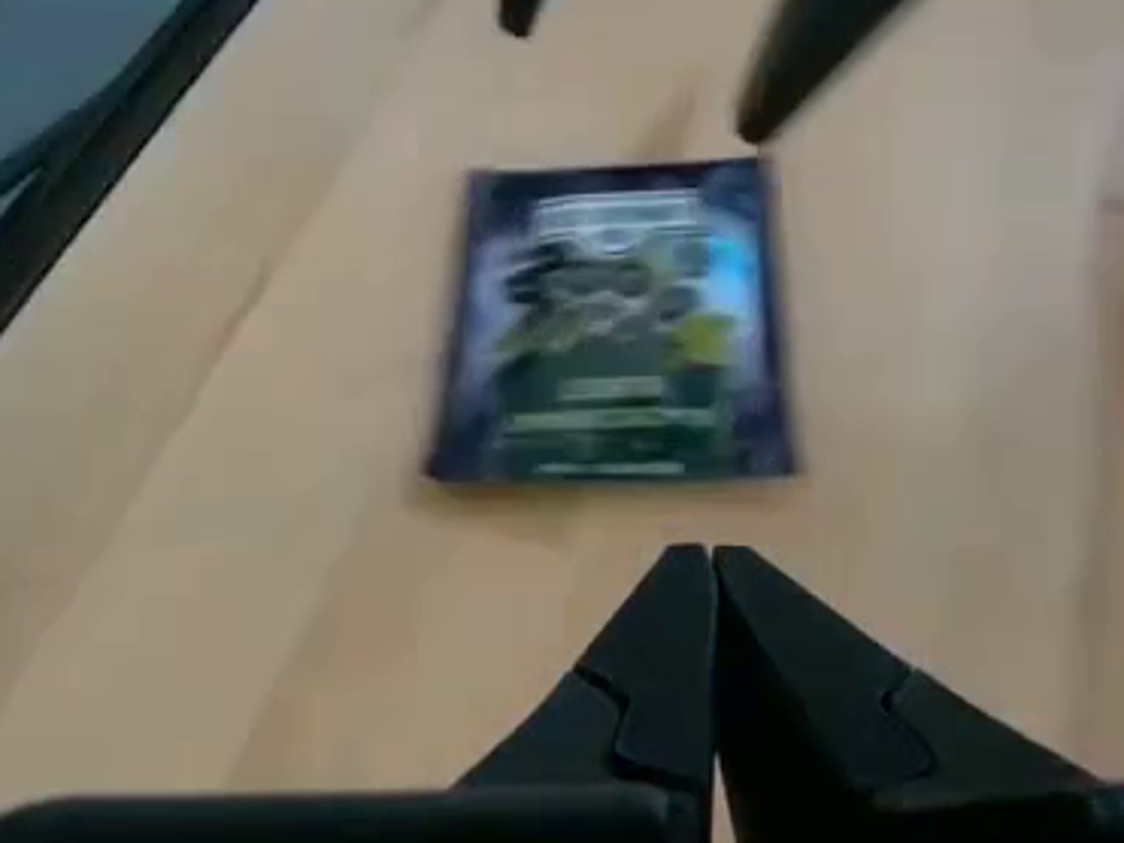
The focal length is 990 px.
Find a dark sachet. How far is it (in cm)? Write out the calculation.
Location: (613, 322)
Edges: (446, 332), (779, 316)
Size in pixels = √((779 - 446)² + (332 - 316)²) = 333 px
Real size ≈ 6.4 cm
Distance = focal length · real size / size in pixels = 990 · 6.4 / 333 = 19.0 cm
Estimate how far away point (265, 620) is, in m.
0.167
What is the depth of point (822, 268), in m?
0.193
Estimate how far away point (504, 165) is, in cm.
21.6
